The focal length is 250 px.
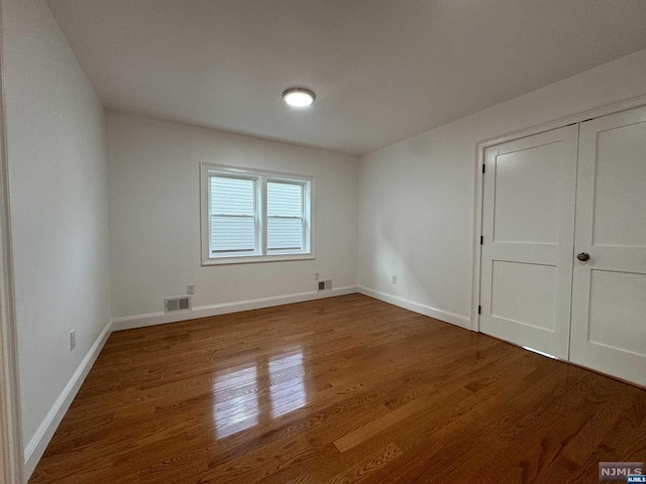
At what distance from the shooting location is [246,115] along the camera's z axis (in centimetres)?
296

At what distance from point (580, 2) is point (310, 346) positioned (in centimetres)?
316

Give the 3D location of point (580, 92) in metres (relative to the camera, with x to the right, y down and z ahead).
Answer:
(2.19, -1.27, 2.14)

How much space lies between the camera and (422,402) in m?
1.71

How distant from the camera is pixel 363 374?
2.05 meters

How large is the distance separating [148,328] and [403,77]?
3833mm

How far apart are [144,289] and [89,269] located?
949mm

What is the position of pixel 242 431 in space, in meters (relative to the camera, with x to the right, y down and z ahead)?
(-0.47, 1.10, 1.46)

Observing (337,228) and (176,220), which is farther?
(337,228)

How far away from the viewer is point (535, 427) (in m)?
1.50

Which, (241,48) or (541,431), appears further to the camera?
(241,48)

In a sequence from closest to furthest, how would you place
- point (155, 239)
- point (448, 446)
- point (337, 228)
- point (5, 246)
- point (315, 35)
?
point (5, 246)
point (448, 446)
point (315, 35)
point (155, 239)
point (337, 228)

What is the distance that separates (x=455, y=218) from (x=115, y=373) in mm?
3764

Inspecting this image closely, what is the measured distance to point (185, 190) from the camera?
10.7ft

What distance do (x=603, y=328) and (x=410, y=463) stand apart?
2069 mm

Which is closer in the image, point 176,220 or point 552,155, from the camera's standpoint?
point 552,155

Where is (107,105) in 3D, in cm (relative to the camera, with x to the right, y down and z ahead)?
(-235, -149, 275)

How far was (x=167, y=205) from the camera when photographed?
3.17 metres

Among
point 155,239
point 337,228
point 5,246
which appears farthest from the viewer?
point 337,228

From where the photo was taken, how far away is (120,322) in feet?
9.66

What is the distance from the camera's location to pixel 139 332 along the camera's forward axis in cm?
290

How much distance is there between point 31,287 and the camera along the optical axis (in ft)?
4.23

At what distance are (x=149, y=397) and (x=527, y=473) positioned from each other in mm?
2258
